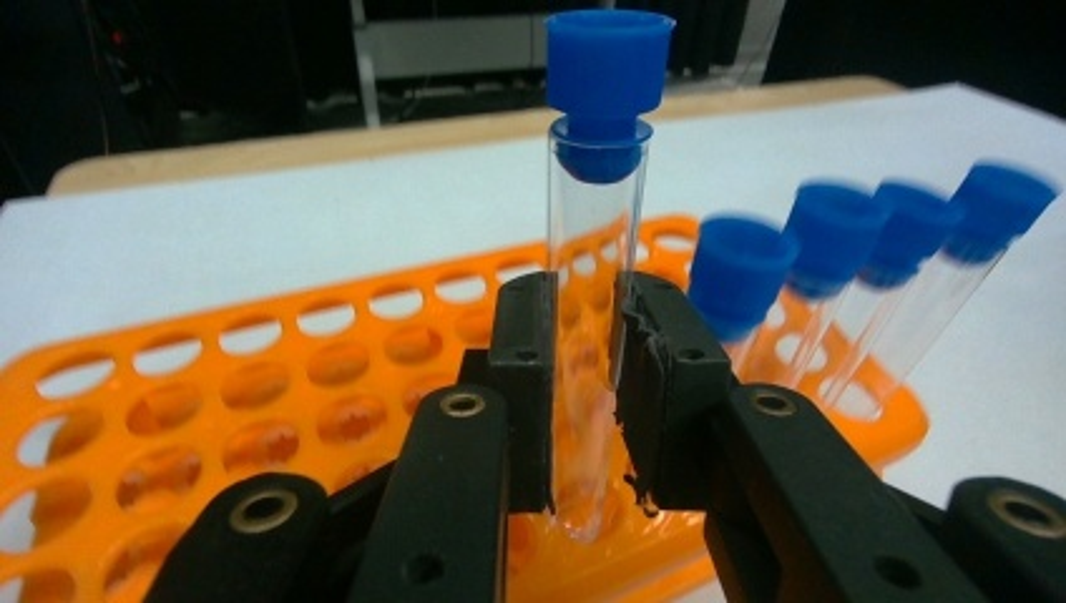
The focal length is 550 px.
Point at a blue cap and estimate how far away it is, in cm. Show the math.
Location: (745, 252)
Edge pixels: (694, 257), (775, 298)
Apparent span = sqrt((775 - 694)^2 + (298 - 257)^2) = 91 px
True span ≈ 1.5 cm
Depth = focal length * true span / apparent span = 550 * 1.5 / 91 = 9.1 cm
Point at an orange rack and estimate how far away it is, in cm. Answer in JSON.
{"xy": [179, 405], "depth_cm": 15.0}
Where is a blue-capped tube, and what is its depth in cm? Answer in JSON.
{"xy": [609, 43], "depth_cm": 5.9}
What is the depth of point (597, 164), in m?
0.066
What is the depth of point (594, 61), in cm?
6.0
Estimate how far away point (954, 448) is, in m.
0.207
